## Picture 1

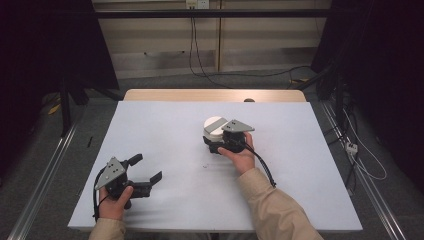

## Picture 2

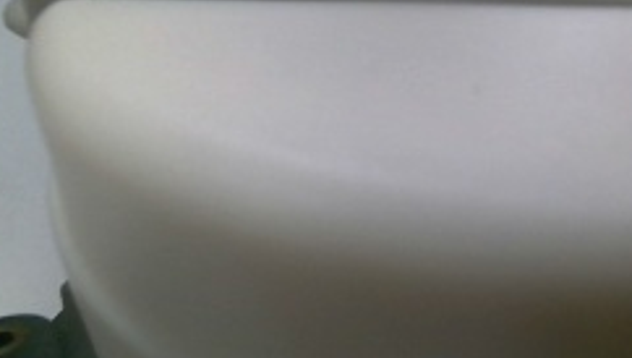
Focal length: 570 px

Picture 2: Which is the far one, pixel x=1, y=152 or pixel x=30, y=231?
Pixel x=1, y=152
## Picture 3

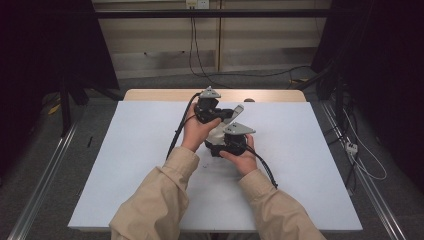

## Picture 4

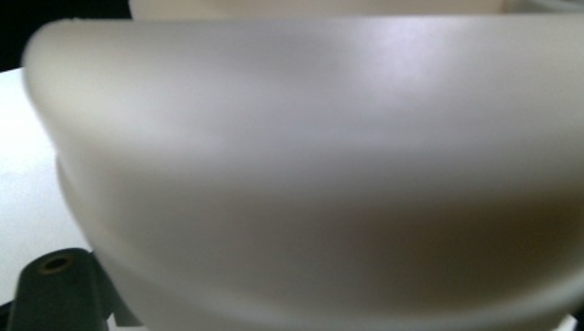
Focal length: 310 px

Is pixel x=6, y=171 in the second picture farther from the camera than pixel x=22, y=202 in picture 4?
Yes
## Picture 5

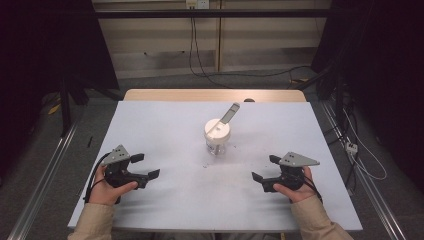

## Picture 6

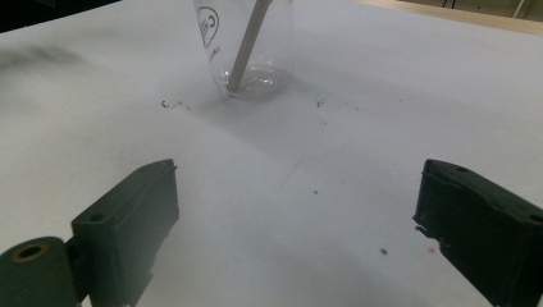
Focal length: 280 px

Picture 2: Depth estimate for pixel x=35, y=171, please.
0.240 metres
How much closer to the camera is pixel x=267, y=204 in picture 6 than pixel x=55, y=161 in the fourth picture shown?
0.052 metres
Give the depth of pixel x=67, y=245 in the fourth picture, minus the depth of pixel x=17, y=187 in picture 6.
-0.026 metres
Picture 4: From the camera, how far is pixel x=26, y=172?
0.199 metres
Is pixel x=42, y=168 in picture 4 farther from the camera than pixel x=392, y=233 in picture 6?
Yes
